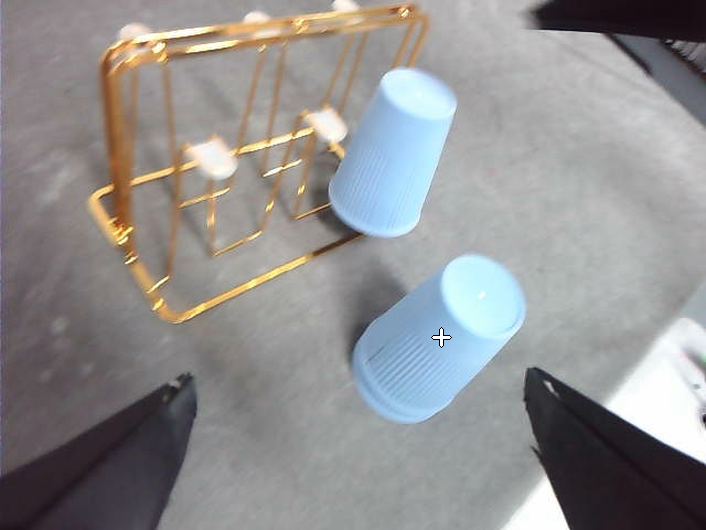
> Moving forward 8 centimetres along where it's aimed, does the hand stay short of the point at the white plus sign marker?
yes
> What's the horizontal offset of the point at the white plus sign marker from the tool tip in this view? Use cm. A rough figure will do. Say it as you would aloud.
five centimetres right
